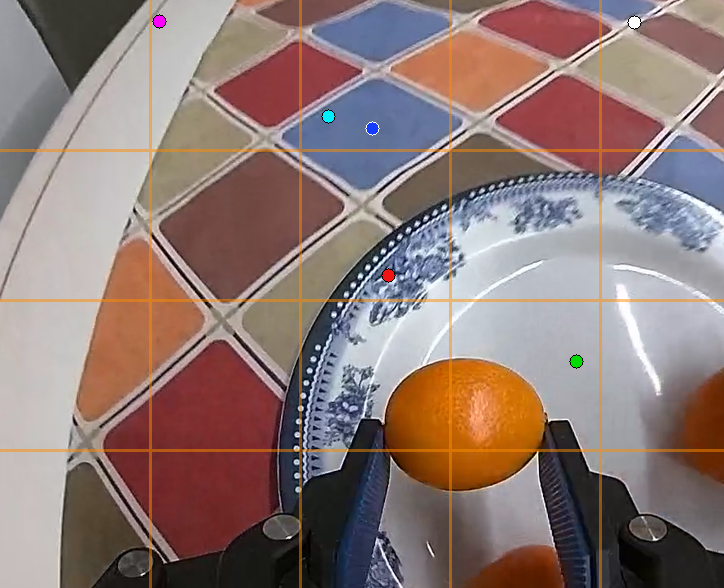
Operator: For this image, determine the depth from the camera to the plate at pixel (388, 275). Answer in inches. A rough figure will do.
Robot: About 7 inches.
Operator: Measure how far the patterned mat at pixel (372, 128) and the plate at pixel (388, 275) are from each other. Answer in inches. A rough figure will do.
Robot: About 4 inches apart.
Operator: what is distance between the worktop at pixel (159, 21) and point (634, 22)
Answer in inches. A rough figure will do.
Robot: Just about 15 inches.
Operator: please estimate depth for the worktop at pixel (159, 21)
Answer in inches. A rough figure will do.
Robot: Somewhere near 14 inches.
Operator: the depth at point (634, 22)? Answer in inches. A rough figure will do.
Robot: It's 11 inches away.
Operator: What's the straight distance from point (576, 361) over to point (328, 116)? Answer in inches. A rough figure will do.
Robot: That's roughly 7 inches.
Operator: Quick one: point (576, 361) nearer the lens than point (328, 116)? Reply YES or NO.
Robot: YES.
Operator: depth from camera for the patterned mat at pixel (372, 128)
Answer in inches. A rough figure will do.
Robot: It's roughly 10 inches from the lens.
